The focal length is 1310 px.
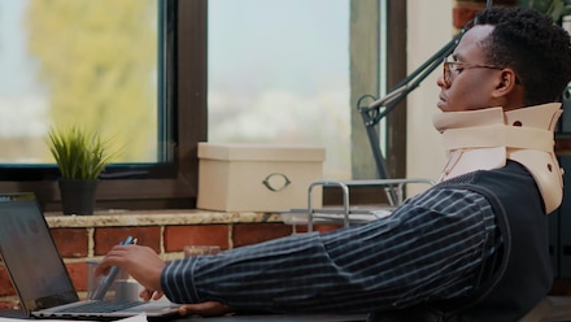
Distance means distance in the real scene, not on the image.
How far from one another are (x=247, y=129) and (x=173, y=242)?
1.51 feet

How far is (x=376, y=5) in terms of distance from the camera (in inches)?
144

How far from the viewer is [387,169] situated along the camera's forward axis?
141 inches

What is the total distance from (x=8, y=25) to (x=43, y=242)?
0.79m

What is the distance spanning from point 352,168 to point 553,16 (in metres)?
0.67

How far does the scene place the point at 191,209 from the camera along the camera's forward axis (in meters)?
3.28

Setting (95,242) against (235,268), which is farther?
(95,242)

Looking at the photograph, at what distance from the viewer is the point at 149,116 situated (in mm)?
3263

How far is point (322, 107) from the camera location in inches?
139

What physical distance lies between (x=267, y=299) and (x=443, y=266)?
0.26 m

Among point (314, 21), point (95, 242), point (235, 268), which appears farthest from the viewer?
point (314, 21)

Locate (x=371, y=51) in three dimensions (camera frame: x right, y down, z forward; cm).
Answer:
(24, -30, 363)

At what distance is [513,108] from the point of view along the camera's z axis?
6.78 ft

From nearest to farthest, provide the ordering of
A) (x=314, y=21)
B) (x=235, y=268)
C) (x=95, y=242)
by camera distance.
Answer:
(x=235, y=268), (x=95, y=242), (x=314, y=21)

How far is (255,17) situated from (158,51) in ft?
0.95

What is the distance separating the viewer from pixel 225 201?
3152 millimetres

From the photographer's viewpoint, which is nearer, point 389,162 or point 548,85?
point 548,85

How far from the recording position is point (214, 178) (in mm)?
3203

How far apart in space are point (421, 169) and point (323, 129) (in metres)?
0.30

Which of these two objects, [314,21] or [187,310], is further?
[314,21]

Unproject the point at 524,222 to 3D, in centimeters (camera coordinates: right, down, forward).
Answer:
(35, 9, 191)

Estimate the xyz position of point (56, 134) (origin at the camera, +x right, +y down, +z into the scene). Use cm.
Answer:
(-53, -6, 305)

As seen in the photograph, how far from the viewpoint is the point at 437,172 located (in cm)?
358
